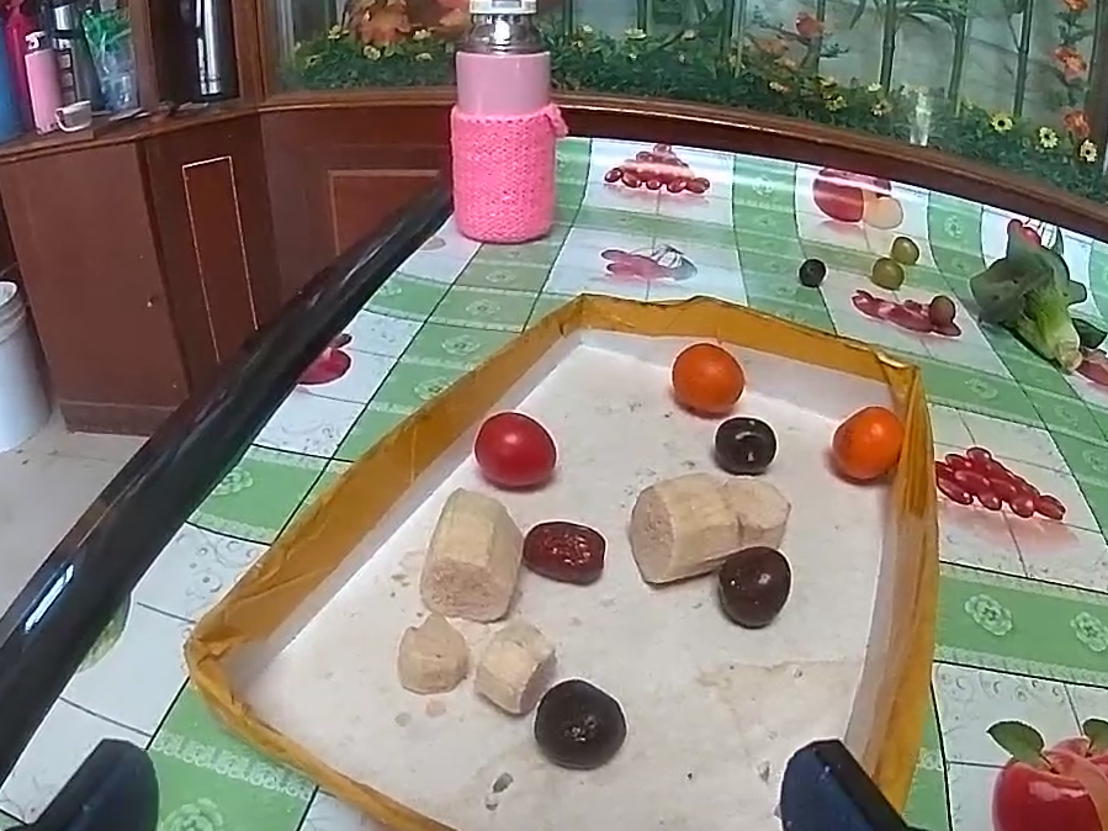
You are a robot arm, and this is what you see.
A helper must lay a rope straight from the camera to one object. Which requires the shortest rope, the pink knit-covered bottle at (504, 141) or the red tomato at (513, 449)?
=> The red tomato.
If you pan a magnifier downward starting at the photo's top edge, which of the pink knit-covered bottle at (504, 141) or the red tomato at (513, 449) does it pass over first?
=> The pink knit-covered bottle.
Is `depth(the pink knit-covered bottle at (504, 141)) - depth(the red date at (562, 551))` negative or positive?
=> Positive.
